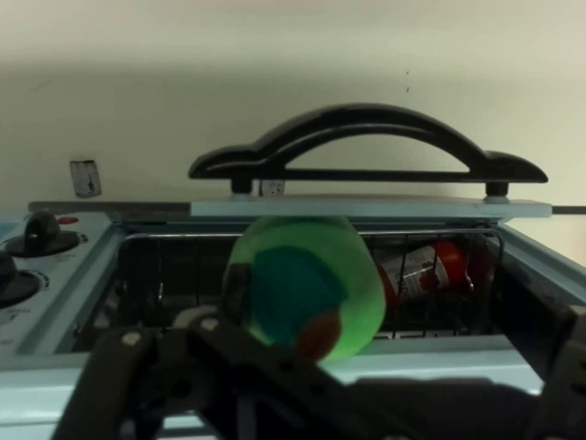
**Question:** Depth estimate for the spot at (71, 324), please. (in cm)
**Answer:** approximately 17.5cm

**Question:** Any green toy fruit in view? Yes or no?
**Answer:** yes

